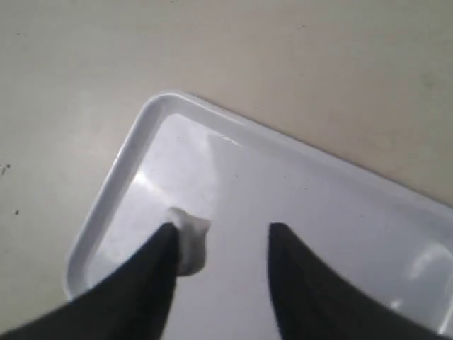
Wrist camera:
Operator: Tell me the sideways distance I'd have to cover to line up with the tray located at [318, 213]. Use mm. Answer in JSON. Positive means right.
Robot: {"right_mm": 61}
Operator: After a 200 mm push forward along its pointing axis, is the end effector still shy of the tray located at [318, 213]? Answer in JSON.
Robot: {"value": false}
